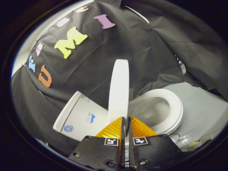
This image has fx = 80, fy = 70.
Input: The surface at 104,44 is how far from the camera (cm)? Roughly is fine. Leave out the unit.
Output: 76
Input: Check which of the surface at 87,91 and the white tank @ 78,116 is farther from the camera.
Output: surface at 87,91
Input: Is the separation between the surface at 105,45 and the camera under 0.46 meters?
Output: no
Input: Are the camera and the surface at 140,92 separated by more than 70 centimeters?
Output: yes
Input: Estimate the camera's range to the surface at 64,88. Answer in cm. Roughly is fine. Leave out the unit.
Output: 93
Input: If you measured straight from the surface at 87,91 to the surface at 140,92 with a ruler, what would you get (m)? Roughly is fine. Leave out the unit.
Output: 0.77
